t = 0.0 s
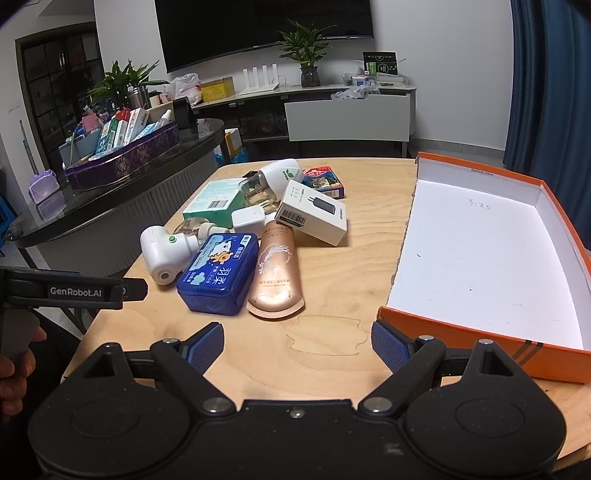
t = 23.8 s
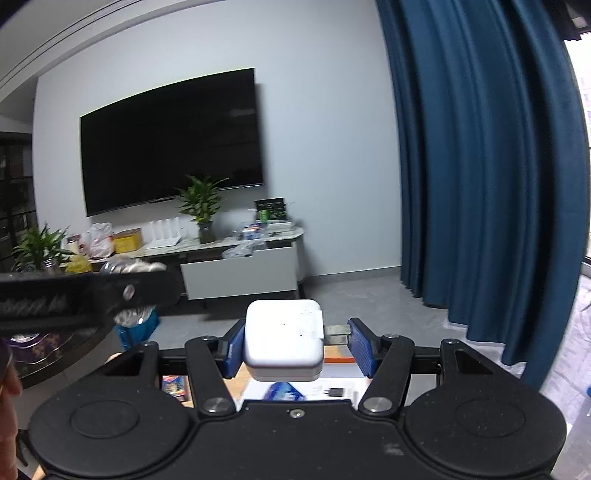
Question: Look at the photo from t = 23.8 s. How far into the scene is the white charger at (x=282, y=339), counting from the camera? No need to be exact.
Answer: 0.12 metres

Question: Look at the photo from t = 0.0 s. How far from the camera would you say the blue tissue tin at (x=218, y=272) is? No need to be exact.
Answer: 0.24 metres

